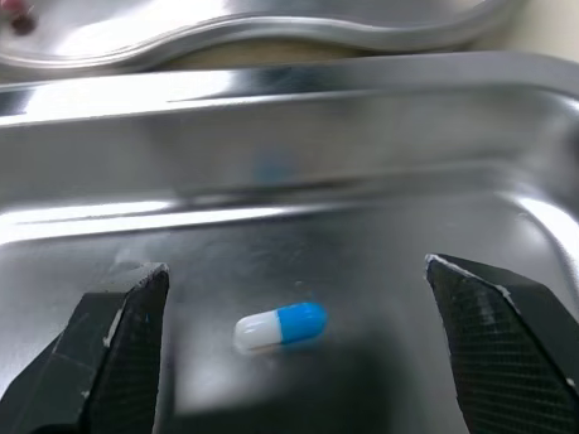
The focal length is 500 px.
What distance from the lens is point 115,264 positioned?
117mm

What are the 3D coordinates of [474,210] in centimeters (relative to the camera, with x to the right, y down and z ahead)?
(4.7, -0.2, 13.0)

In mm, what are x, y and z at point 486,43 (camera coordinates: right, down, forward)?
(58, -51, 152)

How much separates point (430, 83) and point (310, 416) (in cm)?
8.2

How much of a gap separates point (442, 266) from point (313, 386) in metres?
0.038

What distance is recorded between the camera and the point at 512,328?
0.072 metres

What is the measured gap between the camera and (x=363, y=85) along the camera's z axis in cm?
11.9

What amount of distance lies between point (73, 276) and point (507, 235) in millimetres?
108

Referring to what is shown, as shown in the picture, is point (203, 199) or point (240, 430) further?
point (203, 199)

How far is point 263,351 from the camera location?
11.0 cm

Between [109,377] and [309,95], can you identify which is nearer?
[109,377]

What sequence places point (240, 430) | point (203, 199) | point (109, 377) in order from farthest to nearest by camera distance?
point (203, 199)
point (240, 430)
point (109, 377)

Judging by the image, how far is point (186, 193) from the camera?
0.400ft

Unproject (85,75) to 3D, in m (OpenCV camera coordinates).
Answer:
(-0.052, -0.036, 0.125)

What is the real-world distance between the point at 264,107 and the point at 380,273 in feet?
0.159

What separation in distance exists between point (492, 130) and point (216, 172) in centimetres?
6.8

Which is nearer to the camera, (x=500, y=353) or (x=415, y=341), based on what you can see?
(x=500, y=353)

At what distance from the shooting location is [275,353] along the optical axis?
0.362 ft

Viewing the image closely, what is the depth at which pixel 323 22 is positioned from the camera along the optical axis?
0.458 feet

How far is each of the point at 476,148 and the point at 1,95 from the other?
0.114 metres

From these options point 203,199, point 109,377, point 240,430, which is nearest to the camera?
point 109,377

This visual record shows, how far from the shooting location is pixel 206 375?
0.350ft

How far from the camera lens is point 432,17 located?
162 millimetres
